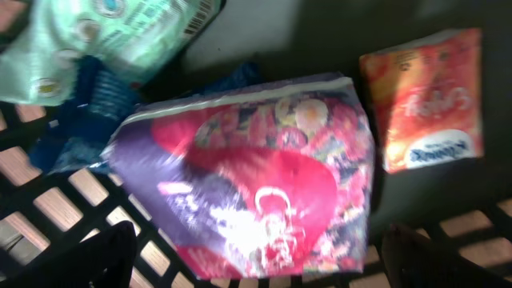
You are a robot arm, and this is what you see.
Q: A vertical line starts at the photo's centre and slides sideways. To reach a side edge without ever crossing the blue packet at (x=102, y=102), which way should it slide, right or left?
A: Right.
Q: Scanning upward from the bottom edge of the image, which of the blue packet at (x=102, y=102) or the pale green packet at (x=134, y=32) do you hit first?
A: The blue packet.
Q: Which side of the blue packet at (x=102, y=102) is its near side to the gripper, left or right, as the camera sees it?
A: Right.
